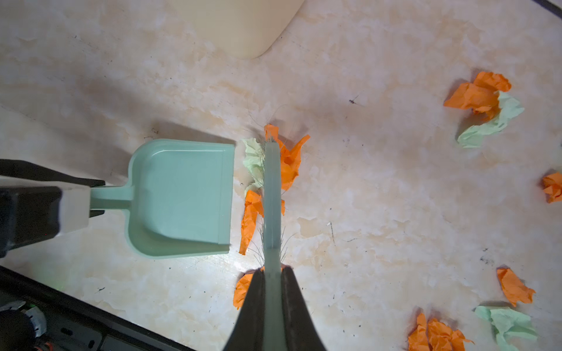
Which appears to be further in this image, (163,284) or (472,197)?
(472,197)

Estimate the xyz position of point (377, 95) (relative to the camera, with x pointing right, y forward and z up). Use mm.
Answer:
(165, 310, 105)

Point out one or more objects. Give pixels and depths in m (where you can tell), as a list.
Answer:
- matching dustpan [182, 197]: 0.277 m
- teal brush [271, 197]

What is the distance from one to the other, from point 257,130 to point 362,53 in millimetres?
202

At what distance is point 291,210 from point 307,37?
247mm

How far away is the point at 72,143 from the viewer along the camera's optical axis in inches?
10.82

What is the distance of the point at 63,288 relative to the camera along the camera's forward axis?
0.891ft

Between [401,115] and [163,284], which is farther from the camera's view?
[401,115]

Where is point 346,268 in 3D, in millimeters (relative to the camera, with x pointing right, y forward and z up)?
(114, 302, -146)

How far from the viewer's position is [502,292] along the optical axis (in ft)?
1.053

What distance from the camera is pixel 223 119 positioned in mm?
290

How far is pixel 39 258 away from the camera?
0.270m

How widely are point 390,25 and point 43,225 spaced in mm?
450

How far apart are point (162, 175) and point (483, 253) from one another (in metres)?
0.510

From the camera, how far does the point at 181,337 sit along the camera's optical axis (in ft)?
0.927

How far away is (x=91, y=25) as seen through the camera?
10.95 inches

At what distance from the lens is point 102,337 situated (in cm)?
26.7
